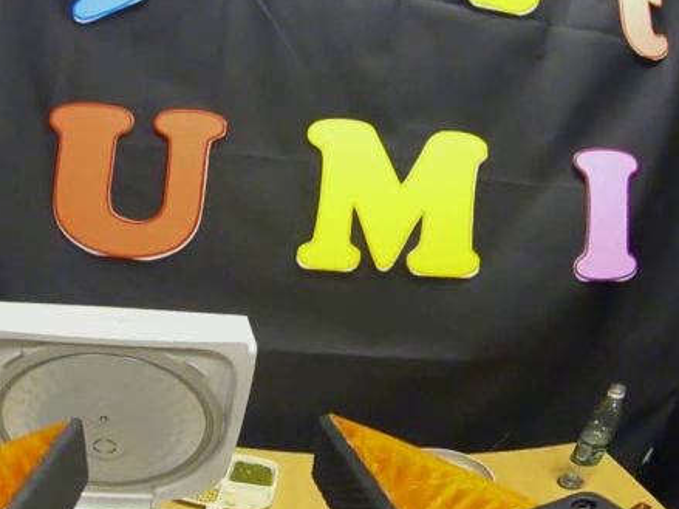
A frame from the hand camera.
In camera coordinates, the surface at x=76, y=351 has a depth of 30.1 cm.
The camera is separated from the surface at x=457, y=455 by 77.4 cm.
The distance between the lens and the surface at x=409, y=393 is 90.0 cm.
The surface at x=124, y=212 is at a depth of 78.4 cm.
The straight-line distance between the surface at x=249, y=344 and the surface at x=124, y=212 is 55.4 cm.
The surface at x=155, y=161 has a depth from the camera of 78.1 cm.
